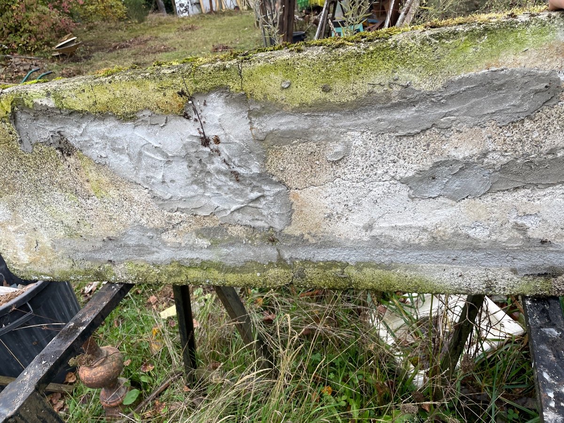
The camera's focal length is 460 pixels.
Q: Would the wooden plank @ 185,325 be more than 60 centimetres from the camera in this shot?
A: yep
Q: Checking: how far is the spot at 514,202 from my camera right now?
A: 94.2 centimetres
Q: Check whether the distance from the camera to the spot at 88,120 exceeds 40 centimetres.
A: yep
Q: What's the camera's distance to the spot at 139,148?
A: 103.5 centimetres
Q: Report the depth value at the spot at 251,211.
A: 107.4 centimetres
